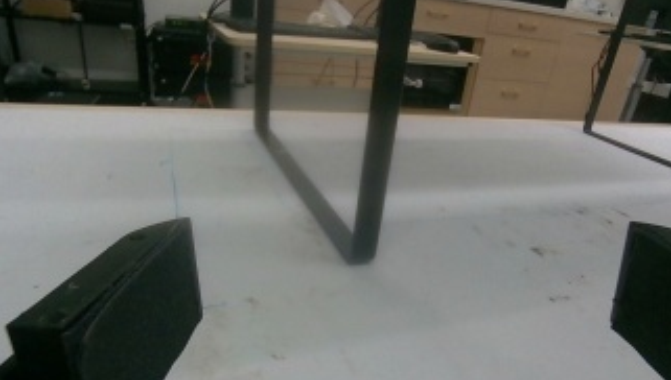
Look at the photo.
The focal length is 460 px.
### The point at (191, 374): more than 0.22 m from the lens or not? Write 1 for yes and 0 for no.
0

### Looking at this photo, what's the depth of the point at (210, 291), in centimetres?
17

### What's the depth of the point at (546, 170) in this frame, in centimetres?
35

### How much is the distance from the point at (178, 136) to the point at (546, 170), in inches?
11

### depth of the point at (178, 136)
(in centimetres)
33

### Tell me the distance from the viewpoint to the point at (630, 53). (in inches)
68

